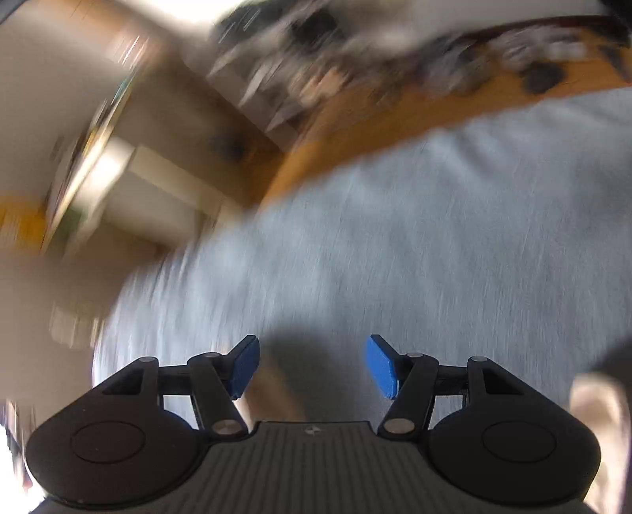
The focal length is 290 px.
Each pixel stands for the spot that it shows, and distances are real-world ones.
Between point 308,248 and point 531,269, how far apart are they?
0.24 m

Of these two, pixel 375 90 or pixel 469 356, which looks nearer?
pixel 469 356

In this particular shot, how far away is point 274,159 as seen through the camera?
120.1cm

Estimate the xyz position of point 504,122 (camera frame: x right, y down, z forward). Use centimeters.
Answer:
(21.1, -17.8, 25.5)

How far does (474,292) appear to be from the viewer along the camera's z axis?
23.9cm

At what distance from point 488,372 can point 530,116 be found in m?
0.33

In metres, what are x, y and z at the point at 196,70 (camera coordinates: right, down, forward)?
(-0.370, -0.656, 0.718)

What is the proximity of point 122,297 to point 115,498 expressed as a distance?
0.68 meters

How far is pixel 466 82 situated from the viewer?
2.469 feet

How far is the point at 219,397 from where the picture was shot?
0.235 feet

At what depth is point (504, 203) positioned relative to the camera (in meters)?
0.24

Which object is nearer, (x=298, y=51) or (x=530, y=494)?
(x=530, y=494)

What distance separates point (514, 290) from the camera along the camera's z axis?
21.9cm

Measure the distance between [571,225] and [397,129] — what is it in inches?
33.87

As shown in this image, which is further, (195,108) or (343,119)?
(343,119)

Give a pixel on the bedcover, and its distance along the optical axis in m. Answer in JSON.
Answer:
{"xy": [454, 245], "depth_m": 0.259}

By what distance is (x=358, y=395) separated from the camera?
0.27 metres

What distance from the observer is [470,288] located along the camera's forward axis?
242 mm
